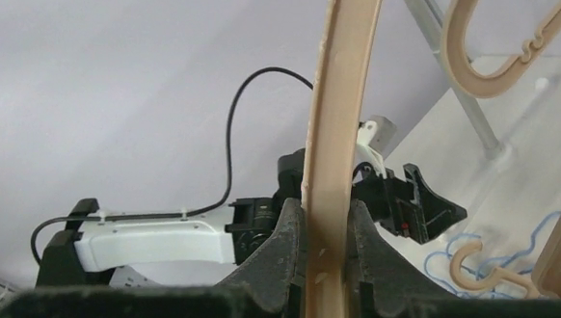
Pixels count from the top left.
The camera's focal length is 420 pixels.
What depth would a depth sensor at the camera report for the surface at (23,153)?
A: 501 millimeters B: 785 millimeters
B
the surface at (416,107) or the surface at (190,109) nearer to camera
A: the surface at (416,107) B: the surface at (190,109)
B
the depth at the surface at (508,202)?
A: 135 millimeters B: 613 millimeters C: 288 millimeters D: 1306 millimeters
B
